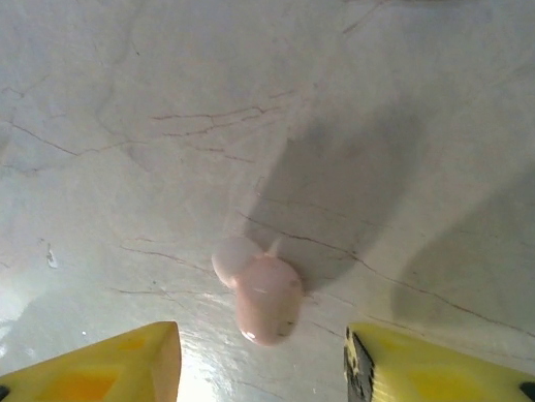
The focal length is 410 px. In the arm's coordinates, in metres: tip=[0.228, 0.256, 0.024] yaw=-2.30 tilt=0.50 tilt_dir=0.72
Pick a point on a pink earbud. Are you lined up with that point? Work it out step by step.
Pink earbud: at (262, 295)
Spot straight below the gripper: (274, 326)
Offset right in the picture ≈ -0.003 m
Offset up in the picture ≈ 0.007 m
Picture right, in the arm's axes = (cos(yaw), sin(yaw)) = (cos(-2.30), sin(-2.30)) = (-0.666, -0.746)
Picture up, in the arm's axes = (-sin(yaw), cos(yaw)) = (0.746, -0.666)
Move = offset right * picture right + offset up * picture up = -0.003 * (-0.666, -0.746) + 0.007 * (0.746, -0.666) = (0.007, -0.002) m
Target = tip + move = (0.228, 0.256) + (0.007, -0.002) = (0.235, 0.254) m
Length of the move = sqrt(0.007^2 + (-0.002)^2) = 0.007 m
Lined up (within 0.02 m)? 0.007 < 0.02, so yes
